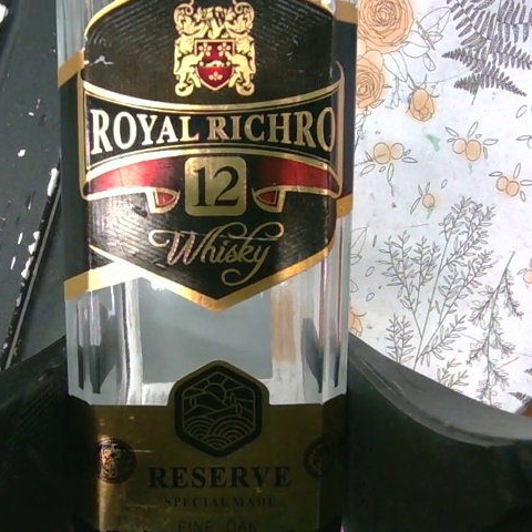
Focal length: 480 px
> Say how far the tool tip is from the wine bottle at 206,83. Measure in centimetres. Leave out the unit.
8.4
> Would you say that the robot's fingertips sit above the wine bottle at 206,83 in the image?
no
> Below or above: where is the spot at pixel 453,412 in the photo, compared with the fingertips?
below
